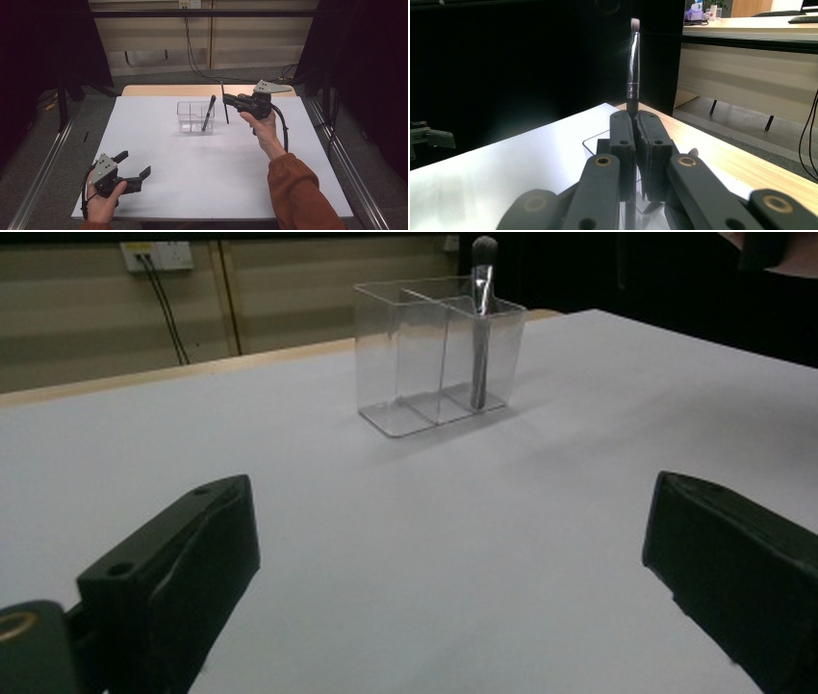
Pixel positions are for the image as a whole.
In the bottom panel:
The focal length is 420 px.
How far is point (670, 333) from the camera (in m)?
0.588
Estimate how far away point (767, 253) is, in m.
0.296
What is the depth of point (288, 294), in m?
1.446
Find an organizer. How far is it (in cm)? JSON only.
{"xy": [439, 352], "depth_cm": 29.8}
